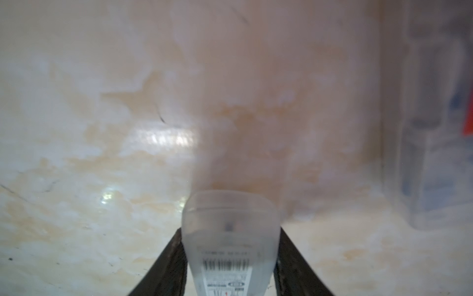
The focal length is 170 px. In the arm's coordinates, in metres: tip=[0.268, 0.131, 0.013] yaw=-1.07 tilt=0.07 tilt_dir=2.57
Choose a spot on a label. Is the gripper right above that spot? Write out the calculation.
Label: pixel (227, 269)
Going straight down, the gripper lands at: (232, 238)
Gap right in the image ≈ -0.001 m
Gap up in the image ≈ 0.009 m (as if seen from straight overhead; perspective puts the point's pixel below the landing spot)
Image right, in the arm's axes = (cos(yaw), sin(yaw)) = (cos(-1.07), sin(-1.07)) = (0.480, -0.877)
Image up, in the arm's axes = (-sin(yaw), cos(yaw)) = (0.877, 0.480)
Move = gap right × image right + gap up × image up = -0.001 × (0.480, -0.877) + 0.009 × (0.877, 0.480) = (0.007, 0.005) m
Target = tip + move = (0.268, 0.131) + (0.007, 0.005) = (0.275, 0.136) m
Length of the move = √(0.007² + 0.005²) = 0.009 m
Lined up (within 0.02 m)? 0.009 < 0.02, so yes
